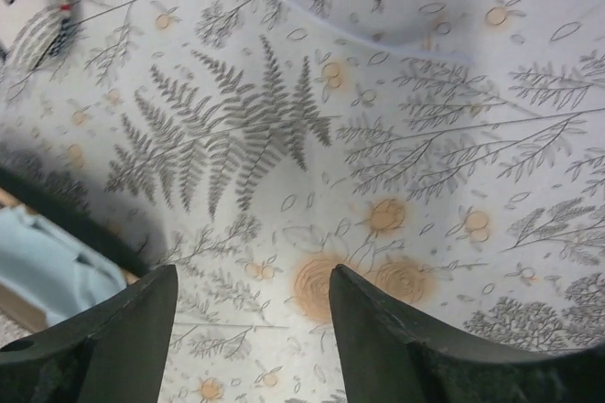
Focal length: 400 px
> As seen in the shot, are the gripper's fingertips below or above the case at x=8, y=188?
Below
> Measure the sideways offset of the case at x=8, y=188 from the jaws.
Left by 14.7cm
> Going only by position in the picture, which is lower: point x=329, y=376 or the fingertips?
Point x=329, y=376
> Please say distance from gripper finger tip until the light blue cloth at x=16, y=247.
21.7cm
